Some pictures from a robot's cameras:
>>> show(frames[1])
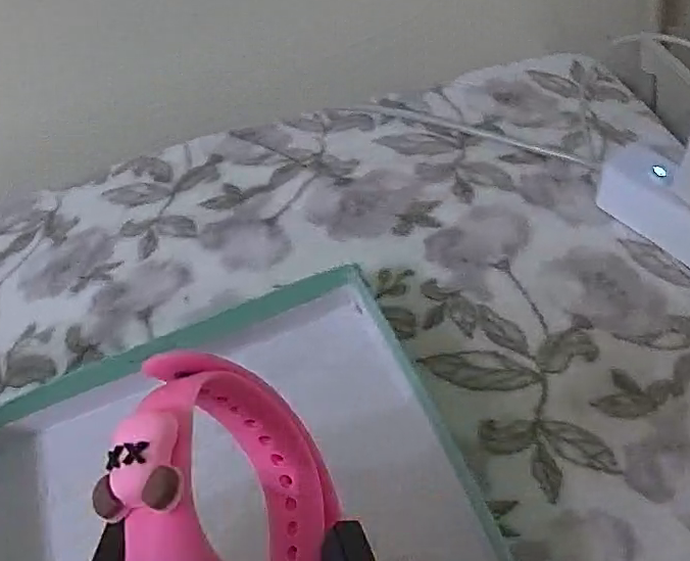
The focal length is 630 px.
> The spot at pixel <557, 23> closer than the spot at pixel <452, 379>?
no
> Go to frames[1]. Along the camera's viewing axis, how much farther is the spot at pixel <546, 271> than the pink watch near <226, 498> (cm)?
7 centimetres
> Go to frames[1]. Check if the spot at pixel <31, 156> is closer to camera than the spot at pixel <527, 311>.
no
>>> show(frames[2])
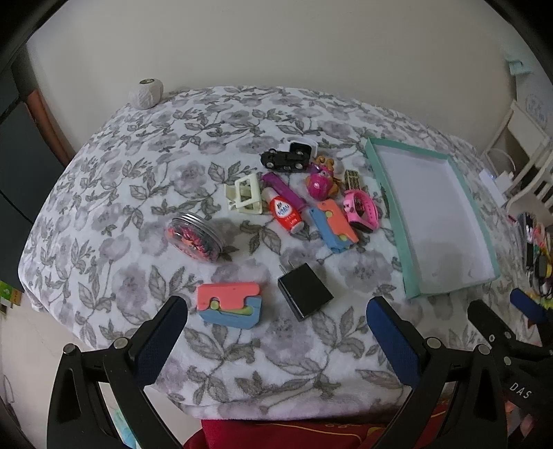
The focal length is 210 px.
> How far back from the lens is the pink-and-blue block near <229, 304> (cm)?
22 centimetres
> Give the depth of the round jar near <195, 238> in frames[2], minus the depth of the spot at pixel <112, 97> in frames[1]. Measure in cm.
-26 centimetres
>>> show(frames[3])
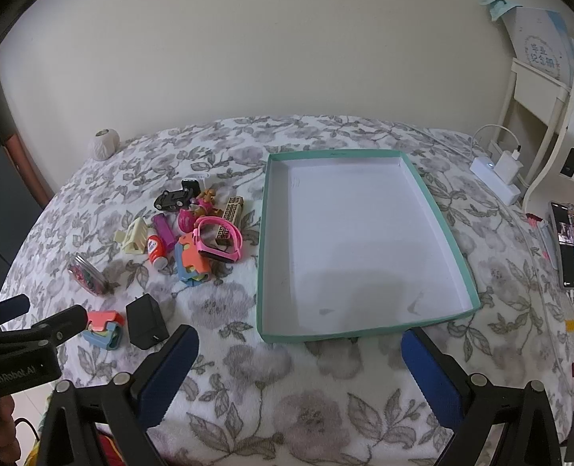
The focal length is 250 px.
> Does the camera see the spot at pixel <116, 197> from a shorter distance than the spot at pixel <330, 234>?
no
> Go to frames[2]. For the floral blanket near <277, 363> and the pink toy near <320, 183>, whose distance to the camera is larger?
the pink toy
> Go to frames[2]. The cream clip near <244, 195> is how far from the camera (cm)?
28 centimetres
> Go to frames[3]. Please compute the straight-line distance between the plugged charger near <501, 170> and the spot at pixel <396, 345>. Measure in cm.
39 centimetres
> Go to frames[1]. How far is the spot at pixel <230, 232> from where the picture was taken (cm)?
41 centimetres
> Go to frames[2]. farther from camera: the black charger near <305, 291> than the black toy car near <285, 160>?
no
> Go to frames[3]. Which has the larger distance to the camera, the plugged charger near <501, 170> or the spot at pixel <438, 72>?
the spot at pixel <438, 72>
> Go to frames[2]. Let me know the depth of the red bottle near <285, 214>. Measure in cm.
27 centimetres
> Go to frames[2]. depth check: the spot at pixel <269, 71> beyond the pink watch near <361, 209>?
yes
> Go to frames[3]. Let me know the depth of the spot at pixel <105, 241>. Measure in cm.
35 centimetres
